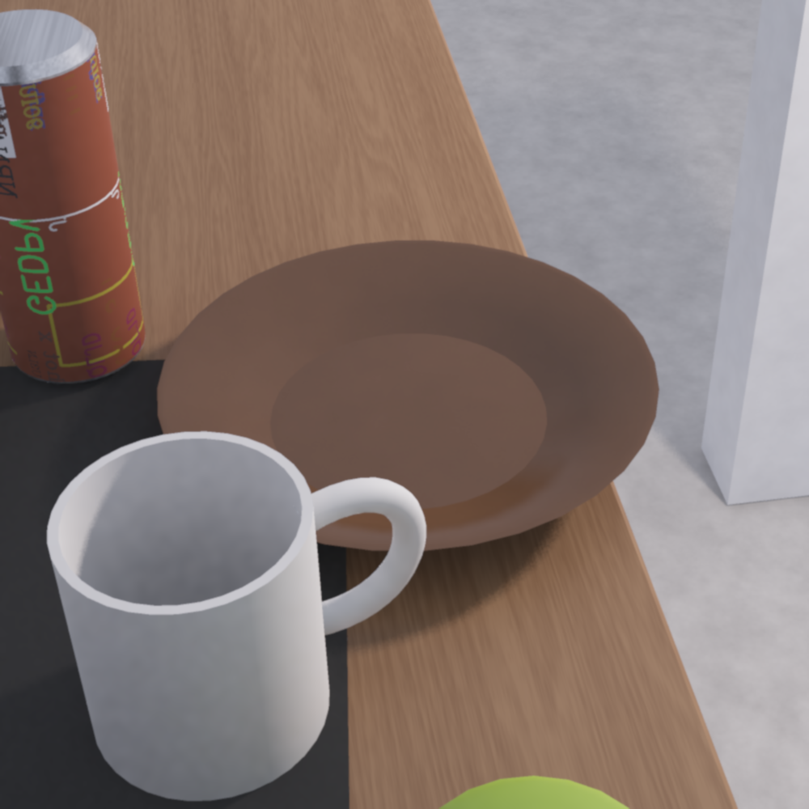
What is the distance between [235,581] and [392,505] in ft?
0.217

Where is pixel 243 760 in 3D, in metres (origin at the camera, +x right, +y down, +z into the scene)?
(-0.045, 0.099, 0.410)

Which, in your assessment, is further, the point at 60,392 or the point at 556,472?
the point at 60,392

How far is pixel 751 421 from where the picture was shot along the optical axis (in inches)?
68.36

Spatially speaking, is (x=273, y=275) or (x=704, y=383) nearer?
(x=273, y=275)

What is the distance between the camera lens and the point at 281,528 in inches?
16.97

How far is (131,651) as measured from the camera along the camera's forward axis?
1.247ft

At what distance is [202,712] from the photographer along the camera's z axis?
39.4 centimetres

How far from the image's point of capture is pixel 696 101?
8.687 feet

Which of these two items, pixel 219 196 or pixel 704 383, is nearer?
pixel 219 196

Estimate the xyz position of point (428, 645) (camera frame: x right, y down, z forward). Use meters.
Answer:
(0.008, 0.076, 0.462)

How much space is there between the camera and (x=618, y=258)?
2258mm

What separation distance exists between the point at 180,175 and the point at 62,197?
0.183 meters

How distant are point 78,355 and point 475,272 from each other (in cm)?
16.0

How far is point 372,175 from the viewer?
2.261ft

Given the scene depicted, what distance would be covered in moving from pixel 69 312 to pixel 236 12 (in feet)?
1.143

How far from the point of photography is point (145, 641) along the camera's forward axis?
0.376m

